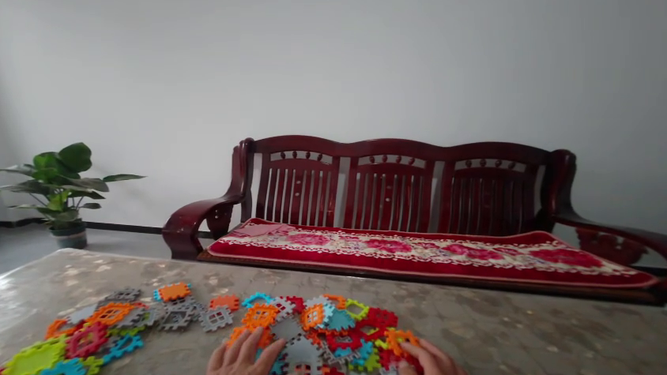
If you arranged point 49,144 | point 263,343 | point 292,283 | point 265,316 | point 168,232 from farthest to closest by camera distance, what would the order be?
point 49,144 → point 168,232 → point 292,283 → point 265,316 → point 263,343

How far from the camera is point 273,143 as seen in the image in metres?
1.403

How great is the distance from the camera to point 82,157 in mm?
1372

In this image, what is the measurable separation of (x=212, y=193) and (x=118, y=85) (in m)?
0.973

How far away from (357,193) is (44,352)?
4.074 ft

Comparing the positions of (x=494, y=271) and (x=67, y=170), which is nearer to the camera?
(x=494, y=271)

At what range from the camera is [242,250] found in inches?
36.25

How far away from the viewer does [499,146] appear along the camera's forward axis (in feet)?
4.738

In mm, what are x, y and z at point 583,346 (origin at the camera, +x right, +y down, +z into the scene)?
(433, 371, 457)

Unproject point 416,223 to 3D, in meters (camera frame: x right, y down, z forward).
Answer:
(0.450, 0.267, 1.411)

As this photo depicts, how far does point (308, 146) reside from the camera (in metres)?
1.375

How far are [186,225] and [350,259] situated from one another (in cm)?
62.7

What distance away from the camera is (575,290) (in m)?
0.822

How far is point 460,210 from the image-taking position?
1415 mm

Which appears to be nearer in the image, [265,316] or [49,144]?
[265,316]

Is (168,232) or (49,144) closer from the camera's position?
(168,232)

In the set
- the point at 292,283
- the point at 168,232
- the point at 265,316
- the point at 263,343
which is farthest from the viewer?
the point at 168,232

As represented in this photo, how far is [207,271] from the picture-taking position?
576 mm

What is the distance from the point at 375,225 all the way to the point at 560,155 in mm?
1010

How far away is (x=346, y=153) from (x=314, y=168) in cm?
20.6

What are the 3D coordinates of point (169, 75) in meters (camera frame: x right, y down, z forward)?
(-0.936, -0.842, 1.379)

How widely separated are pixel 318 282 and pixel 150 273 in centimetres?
41.3

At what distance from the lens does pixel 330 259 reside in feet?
2.946
